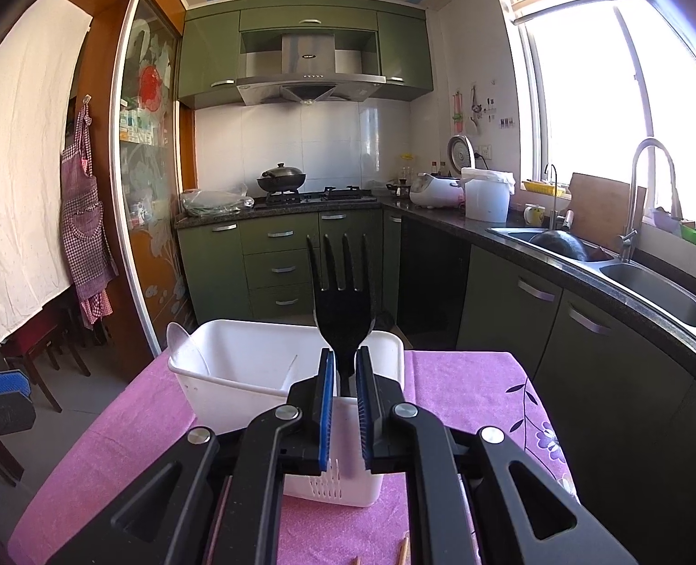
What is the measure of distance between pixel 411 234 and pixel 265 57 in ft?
5.84

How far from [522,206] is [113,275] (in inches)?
74.08

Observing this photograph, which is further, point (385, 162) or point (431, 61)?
point (385, 162)

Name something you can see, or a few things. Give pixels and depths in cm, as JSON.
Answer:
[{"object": "black plastic fork", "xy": [343, 309], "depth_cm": 11.4}, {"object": "white spoon", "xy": [185, 350], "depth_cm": 16.1}]

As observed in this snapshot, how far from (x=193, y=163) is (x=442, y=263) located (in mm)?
1844

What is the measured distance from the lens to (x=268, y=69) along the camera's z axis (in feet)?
5.32

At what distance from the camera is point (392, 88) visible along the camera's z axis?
64.92 inches

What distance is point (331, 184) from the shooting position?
6.789 ft

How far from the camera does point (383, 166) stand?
6.930 feet

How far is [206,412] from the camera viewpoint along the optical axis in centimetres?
15.2

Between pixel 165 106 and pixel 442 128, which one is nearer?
pixel 165 106

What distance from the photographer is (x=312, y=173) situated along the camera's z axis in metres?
2.01

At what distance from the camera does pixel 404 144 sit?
82.23 inches

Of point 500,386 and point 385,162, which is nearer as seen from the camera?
point 500,386

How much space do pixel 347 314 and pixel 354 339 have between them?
11 mm

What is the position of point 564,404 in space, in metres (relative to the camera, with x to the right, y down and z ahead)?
(0.533, 0.291, 0.487)

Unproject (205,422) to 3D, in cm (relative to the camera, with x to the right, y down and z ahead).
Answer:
(-9.9, 9.7, 15.9)

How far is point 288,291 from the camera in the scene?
1.75m
